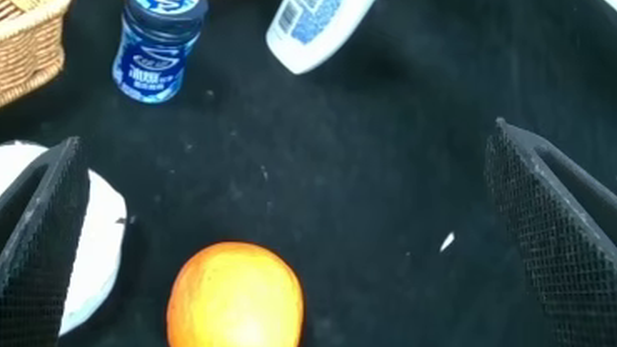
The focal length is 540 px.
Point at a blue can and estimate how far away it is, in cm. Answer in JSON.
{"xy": [165, 7], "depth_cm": 31.9}
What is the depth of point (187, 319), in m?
0.261
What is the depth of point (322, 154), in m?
0.408
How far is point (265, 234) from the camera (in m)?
0.358
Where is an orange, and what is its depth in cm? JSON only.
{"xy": [237, 304], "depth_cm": 25.9}
